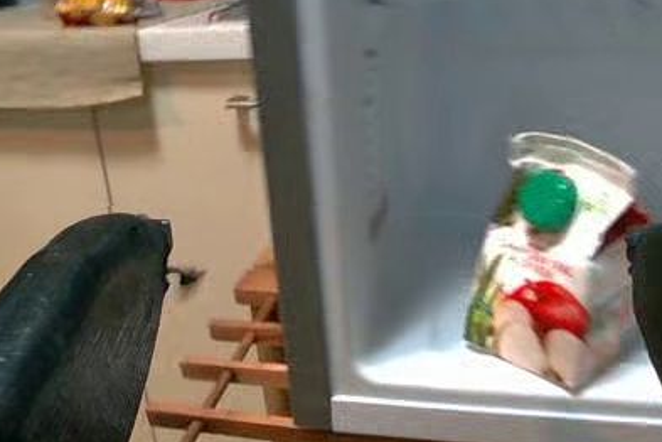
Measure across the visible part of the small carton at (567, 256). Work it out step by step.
Real size: about 11.5 cm
Opposite edges: (535, 371), (597, 149)
Apparent size = sqrt((597 - 535)^2 + (371 - 149)^2) = 230 px
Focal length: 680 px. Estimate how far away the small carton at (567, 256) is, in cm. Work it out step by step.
Depth = focal length * real size / apparent size = 680 * 11.5 / 230 = 34.0 cm
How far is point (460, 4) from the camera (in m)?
0.463
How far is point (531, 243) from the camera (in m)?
0.335
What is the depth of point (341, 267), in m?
0.333
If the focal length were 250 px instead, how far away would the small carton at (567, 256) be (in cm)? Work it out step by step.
Depth = focal length * real size / apparent size = 250 * 11.5 / 230 = 12.5 cm
